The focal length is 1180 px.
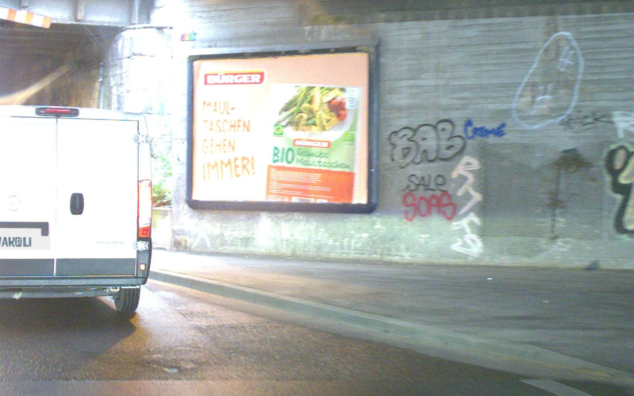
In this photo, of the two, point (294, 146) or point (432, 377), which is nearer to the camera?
point (432, 377)

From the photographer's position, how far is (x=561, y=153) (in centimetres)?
1831

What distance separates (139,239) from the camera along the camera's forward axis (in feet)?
39.2

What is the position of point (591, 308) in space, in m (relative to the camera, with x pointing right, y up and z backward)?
(3.00, -1.20, -12.91)

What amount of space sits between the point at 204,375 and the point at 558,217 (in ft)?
33.4

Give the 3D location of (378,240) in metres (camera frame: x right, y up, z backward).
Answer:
(1.03, -0.72, -19.93)

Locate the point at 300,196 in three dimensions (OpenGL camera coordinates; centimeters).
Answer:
(-29, 3, -2056)

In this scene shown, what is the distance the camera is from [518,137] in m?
18.7

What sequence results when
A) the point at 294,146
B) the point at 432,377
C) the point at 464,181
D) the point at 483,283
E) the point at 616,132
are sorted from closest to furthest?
the point at 432,377
the point at 483,283
the point at 616,132
the point at 464,181
the point at 294,146

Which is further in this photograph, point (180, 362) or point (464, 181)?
point (464, 181)

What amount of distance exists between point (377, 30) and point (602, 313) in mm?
8621

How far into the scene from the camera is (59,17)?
2437 cm

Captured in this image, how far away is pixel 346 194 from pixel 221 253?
2794 mm

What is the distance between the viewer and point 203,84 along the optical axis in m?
21.4

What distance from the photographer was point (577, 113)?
18223 millimetres

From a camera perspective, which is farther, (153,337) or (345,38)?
(345,38)

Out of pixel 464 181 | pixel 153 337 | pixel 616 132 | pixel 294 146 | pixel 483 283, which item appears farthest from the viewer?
pixel 294 146

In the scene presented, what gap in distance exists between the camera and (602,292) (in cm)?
1479

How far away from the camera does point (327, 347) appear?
36.1ft

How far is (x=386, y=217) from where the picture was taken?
19827 mm

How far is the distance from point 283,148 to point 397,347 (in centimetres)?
1007

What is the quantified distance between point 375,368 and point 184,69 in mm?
15714

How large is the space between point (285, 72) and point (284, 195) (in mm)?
2125
